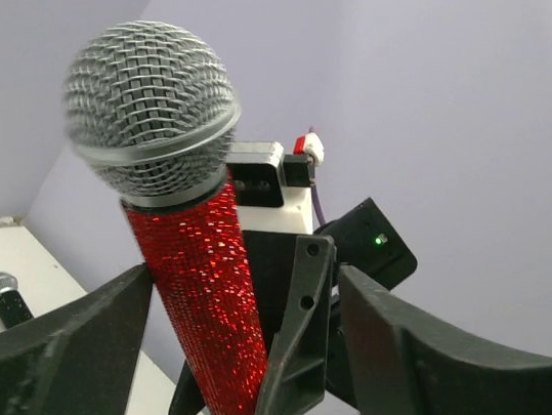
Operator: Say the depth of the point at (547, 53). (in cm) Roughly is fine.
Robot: ~59 centimeters.
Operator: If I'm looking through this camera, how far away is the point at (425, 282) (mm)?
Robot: ~654 millimeters.
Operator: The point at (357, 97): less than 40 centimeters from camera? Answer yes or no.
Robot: No.
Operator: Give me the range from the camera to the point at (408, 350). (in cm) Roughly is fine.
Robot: ~8 centimeters.
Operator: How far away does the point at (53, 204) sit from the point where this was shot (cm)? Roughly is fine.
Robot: ~85 centimeters.
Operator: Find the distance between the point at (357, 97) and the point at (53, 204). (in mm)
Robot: ~662 millimeters.
